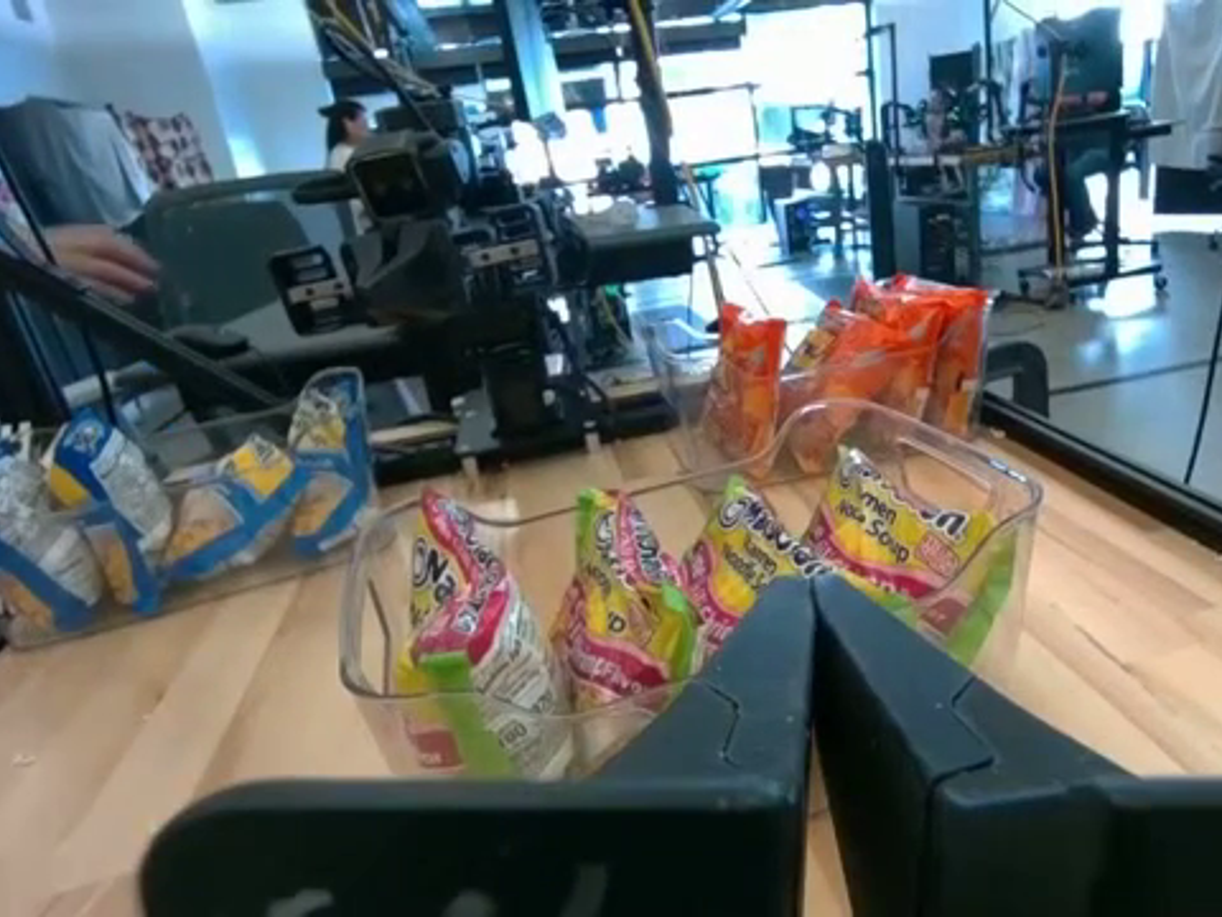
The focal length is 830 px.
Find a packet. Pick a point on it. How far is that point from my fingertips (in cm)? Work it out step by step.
Where the fingertips would meet: at (816, 604), depth: about 10.9 cm
Packet: at (238, 505), depth: about 56.2 cm
Forward = object depth - fingertip depth = 56.2 - 10.9 = 45.3 cm
Right of the fingertips: about -35.2 cm
Down from the fingertips: about 1.1 cm
Straight-line distance = sqrt(forward^2 + right^2 + down^2) = sqrt(45.3^2 + (-35.2)^2 + 1.1^2) = 57.4 cm
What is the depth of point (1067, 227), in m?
4.527
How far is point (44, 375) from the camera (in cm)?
62.6
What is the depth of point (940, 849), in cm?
5.9
